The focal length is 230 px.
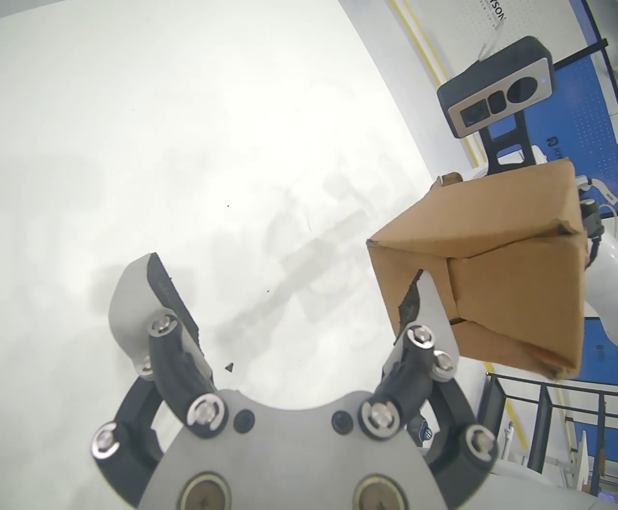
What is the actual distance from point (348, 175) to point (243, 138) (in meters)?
0.157

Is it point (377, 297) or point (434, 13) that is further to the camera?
point (434, 13)

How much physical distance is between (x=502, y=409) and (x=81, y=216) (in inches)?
111.91

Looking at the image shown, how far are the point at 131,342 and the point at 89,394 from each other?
0.429 feet

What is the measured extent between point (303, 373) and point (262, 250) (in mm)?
141

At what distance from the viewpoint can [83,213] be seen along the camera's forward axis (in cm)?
16.1

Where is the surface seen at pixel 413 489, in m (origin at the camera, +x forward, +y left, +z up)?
(0.045, -0.025, -0.049)

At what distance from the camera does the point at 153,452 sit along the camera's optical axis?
64mm

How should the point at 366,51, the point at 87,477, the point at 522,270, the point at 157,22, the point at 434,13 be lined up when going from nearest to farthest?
the point at 522,270 < the point at 87,477 < the point at 157,22 < the point at 366,51 < the point at 434,13

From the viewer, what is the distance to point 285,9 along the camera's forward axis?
0.299 meters

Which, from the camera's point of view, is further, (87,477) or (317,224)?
(317,224)

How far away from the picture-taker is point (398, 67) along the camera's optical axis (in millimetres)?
1706

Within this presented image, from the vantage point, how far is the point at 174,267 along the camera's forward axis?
19.1cm

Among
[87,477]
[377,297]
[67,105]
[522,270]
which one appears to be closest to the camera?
[522,270]

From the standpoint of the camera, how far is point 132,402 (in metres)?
0.071

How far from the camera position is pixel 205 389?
0.066 metres

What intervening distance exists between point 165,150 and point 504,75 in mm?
257

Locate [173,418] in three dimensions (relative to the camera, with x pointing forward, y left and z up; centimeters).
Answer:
(17.6, 9.7, -12.6)

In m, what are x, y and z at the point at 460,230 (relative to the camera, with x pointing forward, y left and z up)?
(0.111, -0.082, 0.014)

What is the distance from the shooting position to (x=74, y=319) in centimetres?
15.0

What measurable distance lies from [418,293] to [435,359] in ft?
0.105

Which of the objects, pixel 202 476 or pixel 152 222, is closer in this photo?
pixel 202 476

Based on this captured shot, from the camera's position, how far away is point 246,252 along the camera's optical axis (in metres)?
0.230
